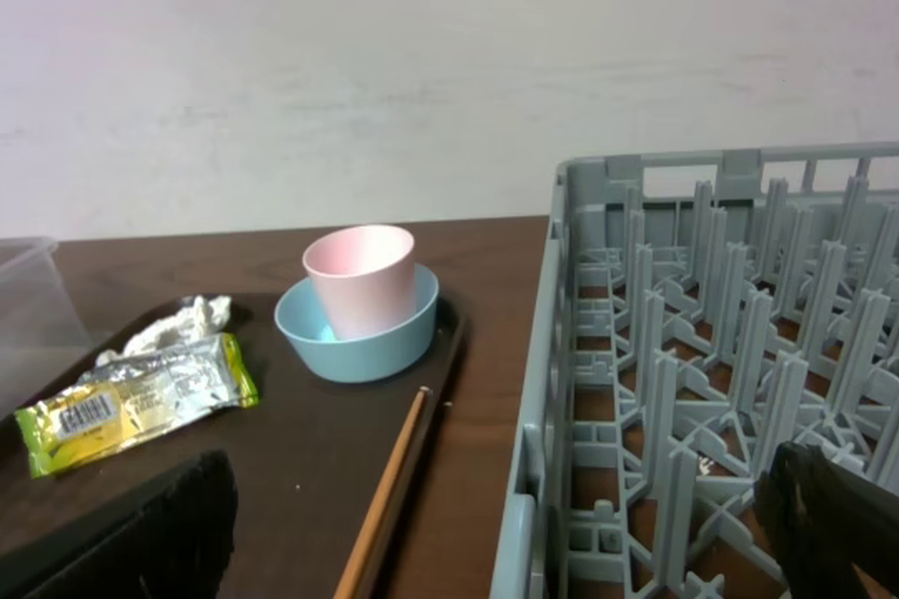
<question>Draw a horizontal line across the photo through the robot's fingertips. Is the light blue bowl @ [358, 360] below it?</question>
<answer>No.</answer>
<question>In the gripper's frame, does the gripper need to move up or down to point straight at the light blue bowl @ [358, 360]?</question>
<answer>Go down.</answer>
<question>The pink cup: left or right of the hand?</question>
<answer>That's left.</answer>
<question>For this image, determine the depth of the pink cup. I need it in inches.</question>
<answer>The camera is 15.3 inches from the pink cup.</answer>
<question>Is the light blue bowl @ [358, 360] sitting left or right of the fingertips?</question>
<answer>The answer is left.</answer>
